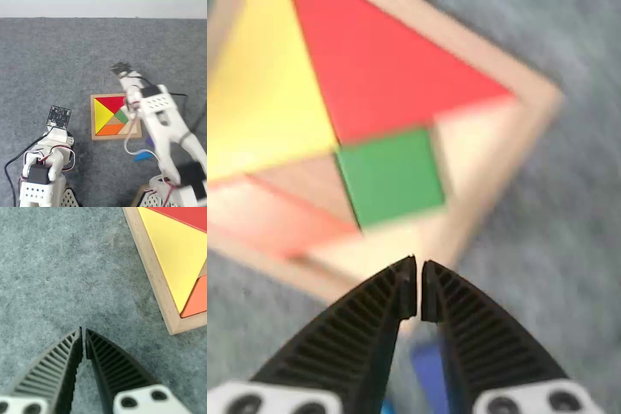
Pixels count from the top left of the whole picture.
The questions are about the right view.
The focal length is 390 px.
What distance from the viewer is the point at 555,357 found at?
0.183 meters

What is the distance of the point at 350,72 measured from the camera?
0.469ft

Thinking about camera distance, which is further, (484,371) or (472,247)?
(472,247)

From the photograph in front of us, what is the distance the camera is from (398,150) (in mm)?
150

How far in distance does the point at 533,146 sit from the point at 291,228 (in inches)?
4.04

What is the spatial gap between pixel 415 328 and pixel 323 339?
9.4cm

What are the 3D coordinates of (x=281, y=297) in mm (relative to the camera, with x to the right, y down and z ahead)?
(-58, 39, 175)

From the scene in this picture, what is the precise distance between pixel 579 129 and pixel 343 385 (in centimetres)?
12.9

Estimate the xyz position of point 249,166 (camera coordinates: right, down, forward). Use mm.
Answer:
(-63, -16, 155)

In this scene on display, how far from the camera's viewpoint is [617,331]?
0.179m

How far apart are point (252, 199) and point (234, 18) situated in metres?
0.066

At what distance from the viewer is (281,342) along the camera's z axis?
0.594 ft

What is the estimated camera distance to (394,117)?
0.482 ft

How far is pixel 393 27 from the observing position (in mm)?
138

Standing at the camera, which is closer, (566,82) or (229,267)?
(566,82)

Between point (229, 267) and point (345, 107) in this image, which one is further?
point (229, 267)

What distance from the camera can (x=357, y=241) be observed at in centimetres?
16.6
